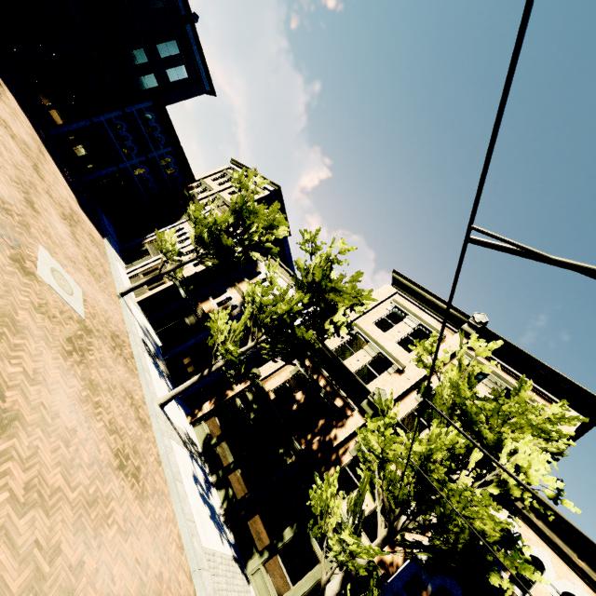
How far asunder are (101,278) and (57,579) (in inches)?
530

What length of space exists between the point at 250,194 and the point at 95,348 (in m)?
11.6

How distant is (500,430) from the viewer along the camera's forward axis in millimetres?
7781

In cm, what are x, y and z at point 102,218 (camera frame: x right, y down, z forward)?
(-1695, -692, 2589)

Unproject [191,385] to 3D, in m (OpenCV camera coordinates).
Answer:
(-4.42, 3.61, 12.36)

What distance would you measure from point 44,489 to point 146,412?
628cm

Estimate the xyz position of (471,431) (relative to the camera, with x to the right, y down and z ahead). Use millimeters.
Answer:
(4647, 3575, 7973)

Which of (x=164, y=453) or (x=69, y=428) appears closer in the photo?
(x=69, y=428)

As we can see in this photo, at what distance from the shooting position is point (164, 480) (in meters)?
8.95

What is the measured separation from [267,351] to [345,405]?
4.63 meters

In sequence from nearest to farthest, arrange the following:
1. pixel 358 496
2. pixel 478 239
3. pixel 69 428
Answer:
pixel 478 239
pixel 69 428
pixel 358 496

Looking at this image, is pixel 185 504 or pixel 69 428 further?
pixel 185 504

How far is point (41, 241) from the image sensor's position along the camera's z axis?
10.1 metres

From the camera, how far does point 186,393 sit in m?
15.6

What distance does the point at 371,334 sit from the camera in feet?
55.8

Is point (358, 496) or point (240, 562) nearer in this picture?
point (358, 496)

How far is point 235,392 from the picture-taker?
15617mm

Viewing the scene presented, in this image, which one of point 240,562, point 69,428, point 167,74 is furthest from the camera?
point 167,74

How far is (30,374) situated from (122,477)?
3092mm

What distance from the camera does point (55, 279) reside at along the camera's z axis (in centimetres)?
946

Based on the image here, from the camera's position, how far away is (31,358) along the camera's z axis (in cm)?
613

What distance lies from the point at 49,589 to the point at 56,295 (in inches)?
295

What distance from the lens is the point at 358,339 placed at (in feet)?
56.0
